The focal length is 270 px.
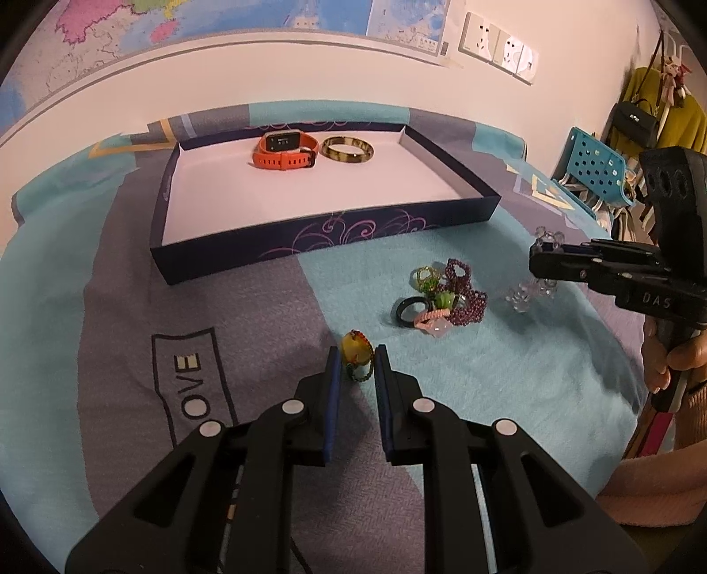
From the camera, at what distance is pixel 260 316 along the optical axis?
0.147m

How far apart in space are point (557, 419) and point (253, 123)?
1.435 ft

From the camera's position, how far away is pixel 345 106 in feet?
1.104

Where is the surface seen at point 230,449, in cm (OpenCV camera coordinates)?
(-3.7, 4.8, 6.2)

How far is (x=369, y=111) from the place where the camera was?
13.83 inches

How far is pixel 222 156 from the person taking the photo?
25.2 centimetres

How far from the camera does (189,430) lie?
0.097m

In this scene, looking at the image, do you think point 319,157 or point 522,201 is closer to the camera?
point 319,157

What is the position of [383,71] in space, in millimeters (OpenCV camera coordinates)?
(43, -329, 321)

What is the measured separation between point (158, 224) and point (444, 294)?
19.3cm

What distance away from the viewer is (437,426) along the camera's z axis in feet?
0.222

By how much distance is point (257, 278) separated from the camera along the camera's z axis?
0.163 metres

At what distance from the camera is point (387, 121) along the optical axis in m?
0.371

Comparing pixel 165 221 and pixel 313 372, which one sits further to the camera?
pixel 165 221

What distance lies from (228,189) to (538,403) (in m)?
0.296

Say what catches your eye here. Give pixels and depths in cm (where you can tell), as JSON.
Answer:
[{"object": "gold bangle", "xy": [347, 151]}, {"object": "yellow-orange ring", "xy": [355, 351]}, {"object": "black ring", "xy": [407, 304]}, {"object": "shallow dark blue tray", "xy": [336, 241], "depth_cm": 18.8}, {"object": "orange watch", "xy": [285, 150]}, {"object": "pink sleeve", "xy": [654, 485]}]

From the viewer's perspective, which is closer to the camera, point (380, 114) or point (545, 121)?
point (380, 114)

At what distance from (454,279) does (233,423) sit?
6.37 inches
